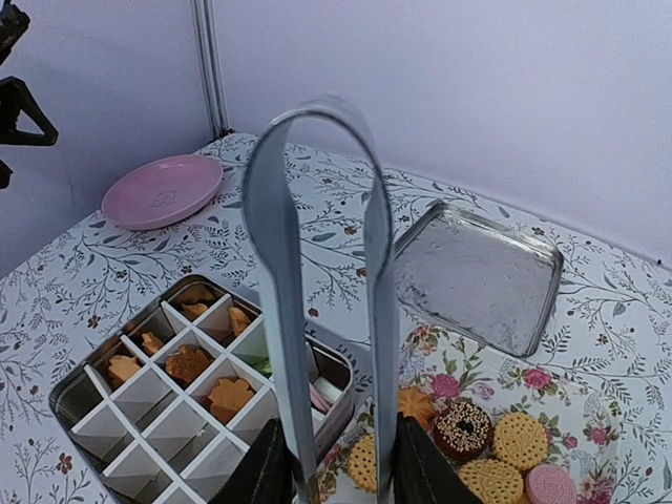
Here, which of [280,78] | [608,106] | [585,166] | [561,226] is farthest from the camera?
[280,78]

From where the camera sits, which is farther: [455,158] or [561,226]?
[455,158]

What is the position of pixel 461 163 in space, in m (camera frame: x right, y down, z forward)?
(0.190, -0.131, 0.513)

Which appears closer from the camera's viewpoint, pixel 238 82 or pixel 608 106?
pixel 608 106

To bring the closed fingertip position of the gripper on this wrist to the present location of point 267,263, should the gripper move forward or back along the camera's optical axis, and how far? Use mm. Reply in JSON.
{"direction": "back", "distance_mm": 30}

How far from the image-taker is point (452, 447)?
0.216 m

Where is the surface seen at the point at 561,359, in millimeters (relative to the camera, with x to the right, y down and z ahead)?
(213, 105, 284)

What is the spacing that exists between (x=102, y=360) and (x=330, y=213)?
32.3 centimetres

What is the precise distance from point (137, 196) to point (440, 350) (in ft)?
1.629

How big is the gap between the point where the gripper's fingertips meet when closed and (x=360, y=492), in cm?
16.4

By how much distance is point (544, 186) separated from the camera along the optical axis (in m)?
0.455

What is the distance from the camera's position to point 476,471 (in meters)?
0.199

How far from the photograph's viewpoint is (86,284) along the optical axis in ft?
1.219

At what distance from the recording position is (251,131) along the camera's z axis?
2.355 ft

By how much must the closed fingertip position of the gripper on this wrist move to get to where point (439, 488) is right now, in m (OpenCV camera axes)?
(0.019, -0.005, -0.036)

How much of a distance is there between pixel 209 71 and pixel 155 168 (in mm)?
260

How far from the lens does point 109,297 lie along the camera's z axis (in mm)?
355

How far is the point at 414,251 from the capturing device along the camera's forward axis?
0.403 metres

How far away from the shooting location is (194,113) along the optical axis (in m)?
0.681

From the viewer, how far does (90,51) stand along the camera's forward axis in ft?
1.424

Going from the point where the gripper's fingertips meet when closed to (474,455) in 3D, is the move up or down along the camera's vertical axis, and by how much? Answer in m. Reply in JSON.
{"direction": "down", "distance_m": 0.094}

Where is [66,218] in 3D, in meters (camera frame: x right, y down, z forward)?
(-0.477, -0.054, 0.505)

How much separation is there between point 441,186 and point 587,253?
0.236 meters

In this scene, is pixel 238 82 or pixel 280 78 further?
pixel 238 82

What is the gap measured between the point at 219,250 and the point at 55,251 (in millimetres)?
283

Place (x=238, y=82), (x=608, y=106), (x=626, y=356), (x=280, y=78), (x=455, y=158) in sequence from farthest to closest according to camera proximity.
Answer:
(x=238, y=82) → (x=280, y=78) → (x=455, y=158) → (x=608, y=106) → (x=626, y=356)

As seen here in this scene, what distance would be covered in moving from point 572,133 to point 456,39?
20.3 centimetres
